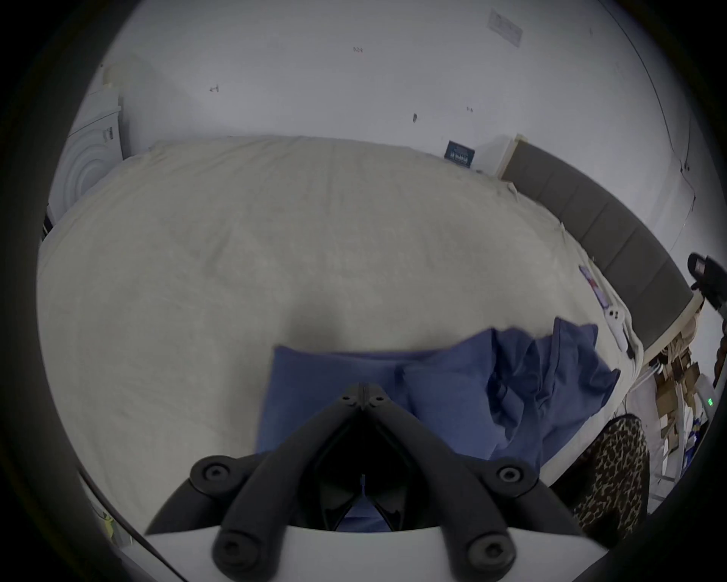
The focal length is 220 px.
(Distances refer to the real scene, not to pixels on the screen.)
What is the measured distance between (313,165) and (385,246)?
0.319 m

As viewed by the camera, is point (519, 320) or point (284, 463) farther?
point (519, 320)

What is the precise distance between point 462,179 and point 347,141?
0.479 metres

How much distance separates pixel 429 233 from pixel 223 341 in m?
0.312

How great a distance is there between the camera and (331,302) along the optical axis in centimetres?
19.9

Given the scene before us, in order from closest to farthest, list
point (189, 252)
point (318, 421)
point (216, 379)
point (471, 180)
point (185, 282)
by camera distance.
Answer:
point (318, 421)
point (216, 379)
point (185, 282)
point (189, 252)
point (471, 180)

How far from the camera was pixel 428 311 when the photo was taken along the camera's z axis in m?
0.220

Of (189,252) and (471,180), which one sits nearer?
(189,252)

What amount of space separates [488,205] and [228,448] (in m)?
0.714

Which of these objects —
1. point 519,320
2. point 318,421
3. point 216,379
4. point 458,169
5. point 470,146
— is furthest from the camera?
point 470,146

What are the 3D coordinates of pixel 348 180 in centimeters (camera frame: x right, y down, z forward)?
(-3.3, -22.8, 40.0)

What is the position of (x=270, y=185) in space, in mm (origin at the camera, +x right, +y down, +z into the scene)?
(-166, -190, 330)

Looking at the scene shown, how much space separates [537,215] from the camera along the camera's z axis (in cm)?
63.3

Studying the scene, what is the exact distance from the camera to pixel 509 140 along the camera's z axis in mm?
848

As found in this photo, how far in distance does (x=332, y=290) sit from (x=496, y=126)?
1.318 m

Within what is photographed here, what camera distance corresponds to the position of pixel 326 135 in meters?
0.822

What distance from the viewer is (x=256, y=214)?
26.4 cm

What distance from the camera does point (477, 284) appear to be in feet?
0.889

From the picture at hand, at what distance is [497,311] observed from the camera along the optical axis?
24.6 centimetres

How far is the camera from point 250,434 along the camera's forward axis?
0.112m

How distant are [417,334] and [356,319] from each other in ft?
0.195

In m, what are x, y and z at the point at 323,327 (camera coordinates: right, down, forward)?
(-0.035, 0.031, 0.181)

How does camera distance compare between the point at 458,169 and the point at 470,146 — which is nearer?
the point at 458,169
